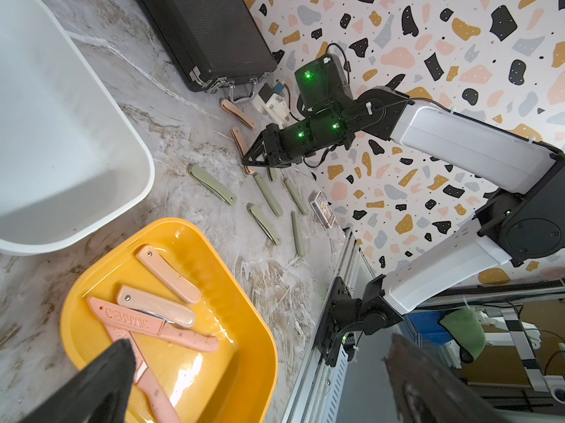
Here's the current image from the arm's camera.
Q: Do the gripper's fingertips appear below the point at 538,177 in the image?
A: Yes.
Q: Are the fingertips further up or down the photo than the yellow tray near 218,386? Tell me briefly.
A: In the photo, the fingertips appear further up.
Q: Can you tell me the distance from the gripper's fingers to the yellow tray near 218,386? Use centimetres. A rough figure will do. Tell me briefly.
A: Approximately 29 cm.
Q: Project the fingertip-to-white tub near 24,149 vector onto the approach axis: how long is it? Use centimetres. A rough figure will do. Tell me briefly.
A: About 19 cm along the axis.
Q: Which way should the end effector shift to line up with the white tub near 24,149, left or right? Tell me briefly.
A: My answer: left.
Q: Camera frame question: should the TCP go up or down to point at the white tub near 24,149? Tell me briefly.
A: Looks like up.
